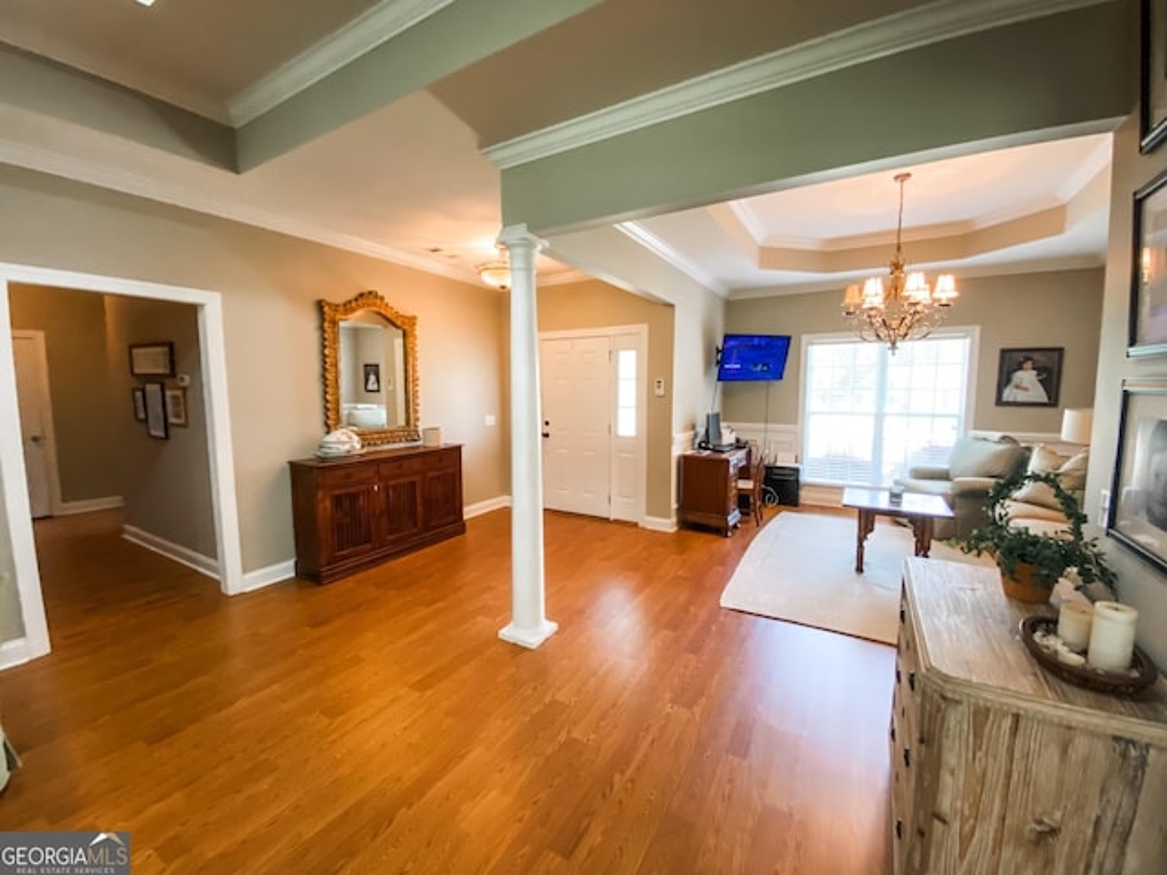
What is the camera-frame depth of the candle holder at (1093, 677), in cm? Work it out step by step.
Edge pixels: (1020, 637), (1156, 682)
Physical size parallel to the image plane ≈ 31.4 cm
Apparent size = √((1156 − 1020)² + (682 − 637)²) = 143 px
Focal length ≈ 490 px
Depth = focal length × physical size / apparent size = 490 × 31.4 / 143 = 107.6 cm
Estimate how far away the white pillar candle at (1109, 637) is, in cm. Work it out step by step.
Edge pixels: (1117, 602), (1107, 671)
Physical size parallel to the image plane ≈ 15.6 cm
Apparent size = √((1117 − 1107)² + (671 − 602)²) = 70 px
Depth = focal length × physical size / apparent size = 490 × 15.6 / 70 = 109.2 cm
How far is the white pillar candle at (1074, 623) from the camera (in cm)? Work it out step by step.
Edge pixels: (1077, 601), (1072, 651)
Physical size parallel to the image plane ≈ 12.1 cm
Apparent size = √((1077 − 1072)² + (651 − 601)²) = 50 px
Depth = focal length × physical size / apparent size = 490 × 12.1 / 50 = 118.6 cm
